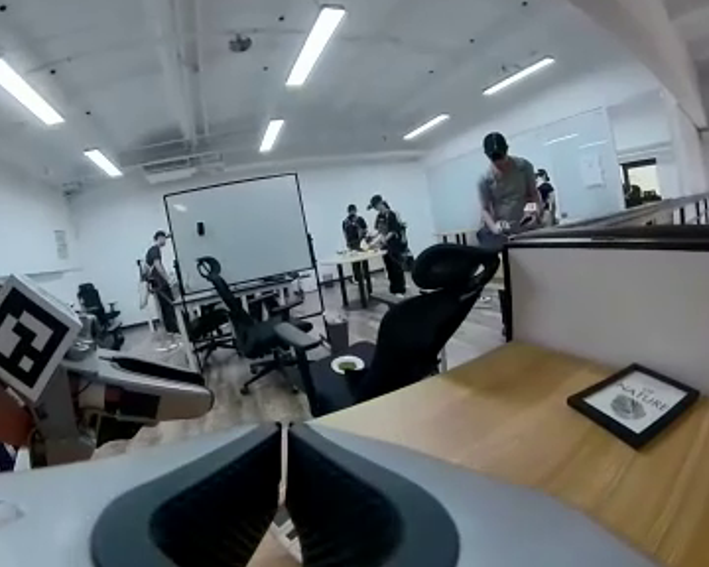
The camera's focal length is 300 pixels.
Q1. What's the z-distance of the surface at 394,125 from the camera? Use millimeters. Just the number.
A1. 6062

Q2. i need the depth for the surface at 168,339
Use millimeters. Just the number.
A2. 3758

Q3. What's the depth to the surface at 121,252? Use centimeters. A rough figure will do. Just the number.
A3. 433

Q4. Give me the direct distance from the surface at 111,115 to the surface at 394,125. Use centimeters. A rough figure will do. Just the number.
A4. 537

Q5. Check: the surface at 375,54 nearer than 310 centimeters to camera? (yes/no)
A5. no

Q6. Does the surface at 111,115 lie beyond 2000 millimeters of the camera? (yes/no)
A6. yes

